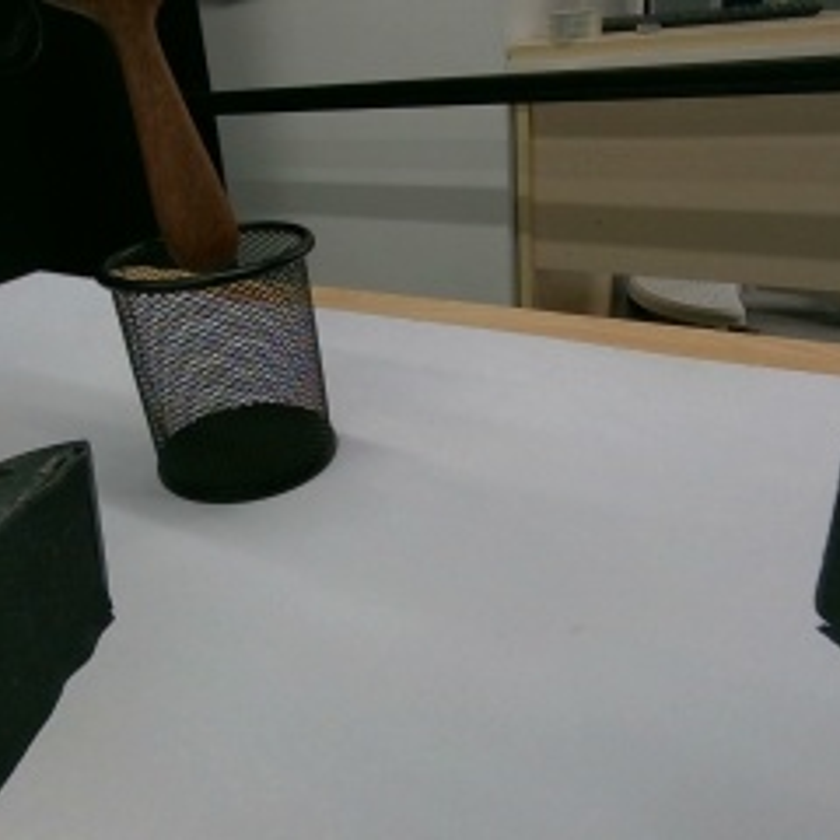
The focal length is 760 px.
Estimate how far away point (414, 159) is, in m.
1.570
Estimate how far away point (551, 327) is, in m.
0.524
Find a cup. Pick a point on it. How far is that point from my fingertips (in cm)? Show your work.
Where the fingertips would meet: at (450, 478), depth ≈ 11.2 cm
Cup: at (218, 323), depth ≈ 29.2 cm
Ahead = object depth - fingertip depth = 29.2 - 11.2 = 18.0 cm
Right of the fingertips ≈ -7.4 cm
Down from the fingertips ≈ -4.6 cm
Distance = sqrt(ahead^2 + right^2 + down^2) = sqrt(18.0^2 + (-7.4)^2 + (-4.6)^2) = 20.0 cm
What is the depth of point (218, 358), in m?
0.300
